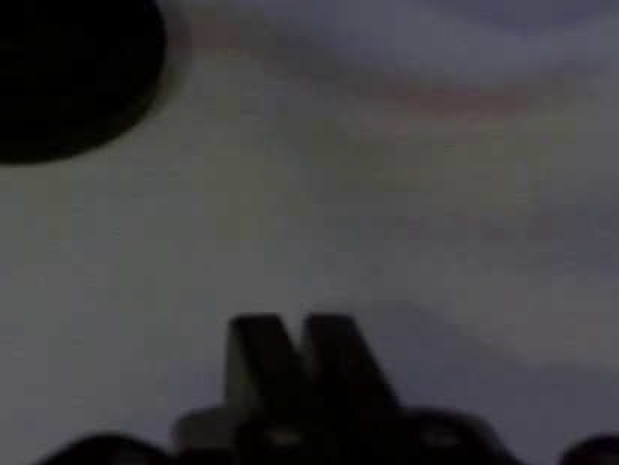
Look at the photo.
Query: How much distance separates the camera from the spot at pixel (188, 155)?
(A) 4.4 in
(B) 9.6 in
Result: (B) 9.6 in
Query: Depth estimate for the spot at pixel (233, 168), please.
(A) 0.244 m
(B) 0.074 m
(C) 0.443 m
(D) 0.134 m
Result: (A) 0.244 m
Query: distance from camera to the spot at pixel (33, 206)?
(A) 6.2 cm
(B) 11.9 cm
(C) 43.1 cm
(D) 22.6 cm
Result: (D) 22.6 cm
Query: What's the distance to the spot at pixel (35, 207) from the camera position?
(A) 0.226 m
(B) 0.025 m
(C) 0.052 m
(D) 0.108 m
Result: (A) 0.226 m
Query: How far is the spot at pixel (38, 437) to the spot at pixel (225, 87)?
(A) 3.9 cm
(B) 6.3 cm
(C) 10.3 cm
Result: (C) 10.3 cm
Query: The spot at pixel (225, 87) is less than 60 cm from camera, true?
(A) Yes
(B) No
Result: (A) Yes
